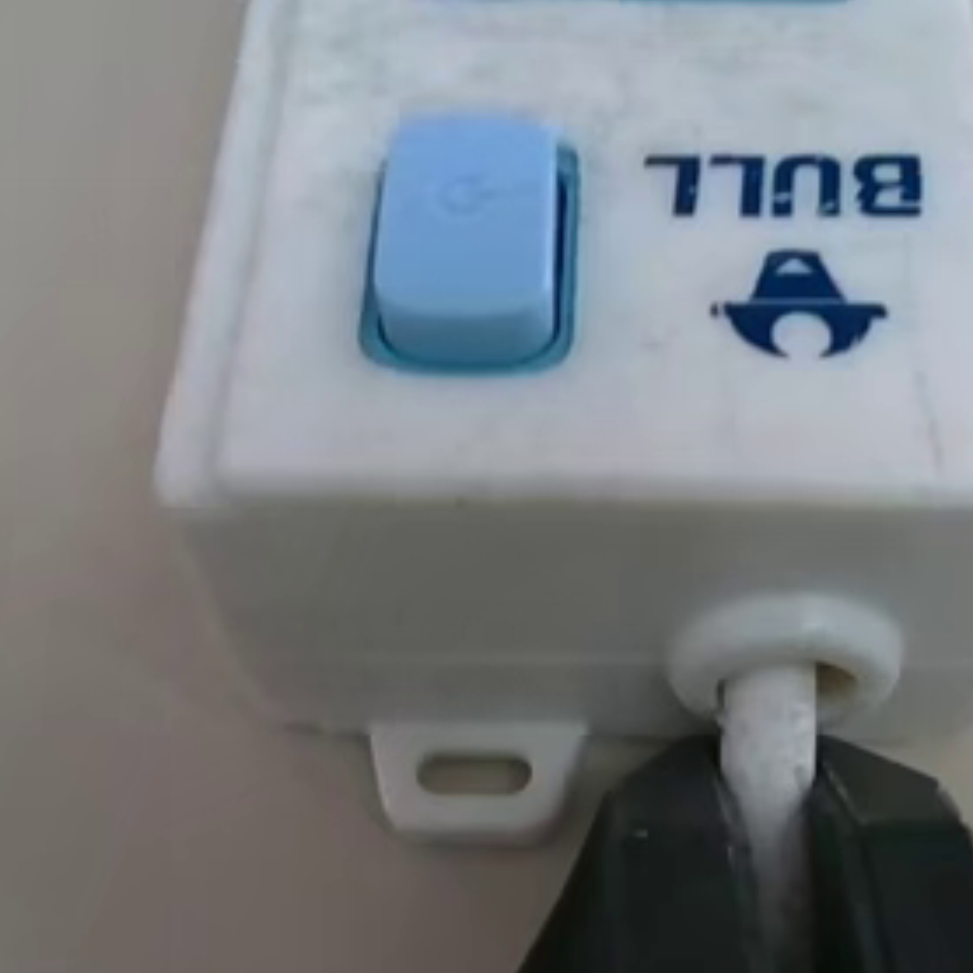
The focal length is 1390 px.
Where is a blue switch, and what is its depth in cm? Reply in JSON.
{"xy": [467, 250], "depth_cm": 8.5}
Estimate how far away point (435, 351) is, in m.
0.085
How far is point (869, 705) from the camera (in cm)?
9.7
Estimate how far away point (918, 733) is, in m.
0.106
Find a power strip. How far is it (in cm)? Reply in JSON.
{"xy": [631, 365], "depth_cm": 8.6}
